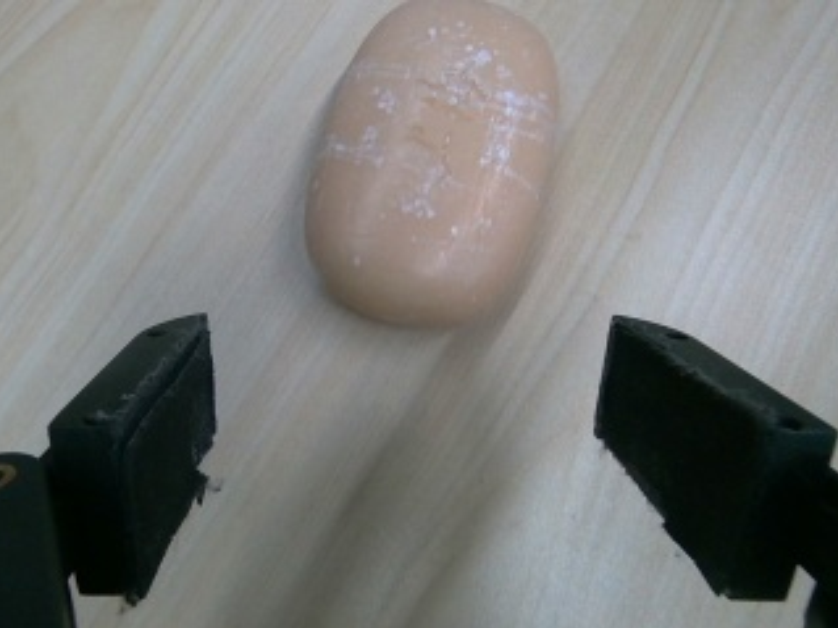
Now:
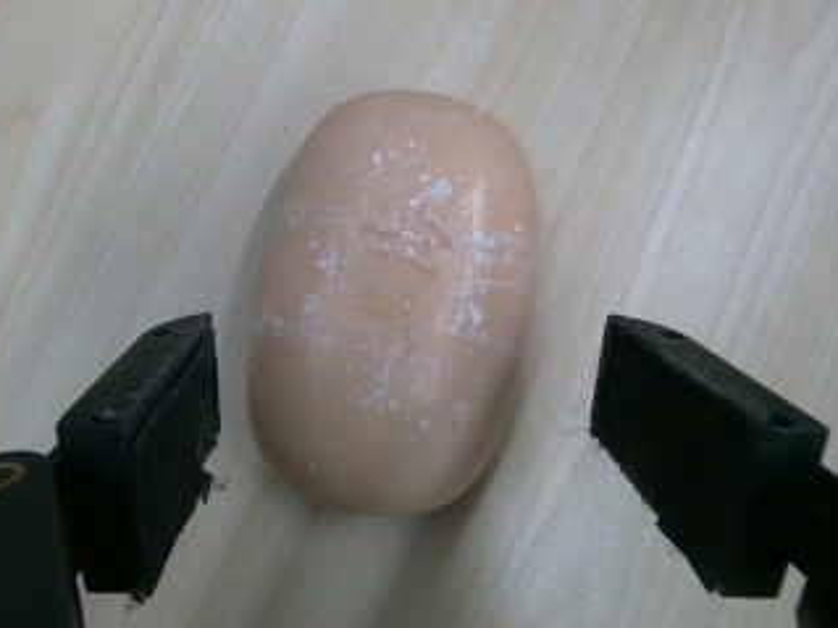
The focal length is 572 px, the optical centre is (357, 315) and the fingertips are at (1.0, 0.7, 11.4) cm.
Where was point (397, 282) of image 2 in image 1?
[441, 121]
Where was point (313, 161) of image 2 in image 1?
[380, 34]
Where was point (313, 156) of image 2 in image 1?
[381, 31]
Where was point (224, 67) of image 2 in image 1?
out of view
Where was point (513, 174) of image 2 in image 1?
[541, 56]
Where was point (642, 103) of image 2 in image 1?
[652, 40]
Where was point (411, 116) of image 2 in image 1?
[461, 6]
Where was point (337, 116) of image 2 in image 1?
[402, 7]
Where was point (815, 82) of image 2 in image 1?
[803, 34]
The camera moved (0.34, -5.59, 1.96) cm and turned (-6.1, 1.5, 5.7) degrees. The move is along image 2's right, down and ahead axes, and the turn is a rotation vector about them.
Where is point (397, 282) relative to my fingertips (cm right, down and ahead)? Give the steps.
Match in image 1: (441, 121)
Lens distortion: small
With the camera's turn undone = (441, 121) rotated by (6.1, -1.5, -5.7) degrees = (406, 44)
Parallax in y = 44 − 282 = -238 px
Pixels from centre = 44 − 315 = -271 px
Depth = (focal length × move down − pixels from centre × move ahead) / parallax = (572 × (-5.59) − (-271) × 1.96) / (-238) = (-3197.48 − (-531.16)) / (-238) = -2666.32 / (-238) = 11.2 cm
Right of the camera = (x − centre x) × depth / focal length = (397 − 357) × 11.2 / 572 = 0.8 cm
Down from the camera = (y − centre y) × depth / focal length = (282 − 315) × 11.2 / 572 = -0.6 cm
From the fingertips = (right, down, depth) − fingertips = (0.8, -0.6, 11.2) − (1.0, 0.7, 11.4) = (-0.2, -1.3, -0.2) cm
If I closed now, would that point be between the fingertips? maybe
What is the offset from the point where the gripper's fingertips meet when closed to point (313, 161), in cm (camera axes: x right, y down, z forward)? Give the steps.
Match in image 1: (380, 34)
Lens distortion: small
With the camera's turn undone = (380, 34) rotated by (6.1, -1.5, -5.7) degrees = (333, -46)
Parallax in y = -46 − 161 = -207 px
Pixels from centre = -46 − 315 = -361 px
Depth = (focal length × move down − pixels from centre × move ahead) / parallax = (572 × (-5.59) − (-361) × 1.96) / (-207) = (-3197.48 − (-707.56)) / (-207) = -2489.92 / (-207) = 12.0 cm
Right of the camera = (x − centre x) × depth / focal length = (313 − 357) × 12.0 / 572 = -0.9 cm
Down from the camera = (y − centre y) × depth / focal length = (161 − 315) × 12.0 / 572 = -3.2 cm
From the fingertips = (right, down, depth) − fingertips = (-0.9, -3.2, 12.0) − (1.0, 0.7, 11.4) = (-1.9, -3.9, 0.6) cm
If I closed now, would that point be between the fingertips? no
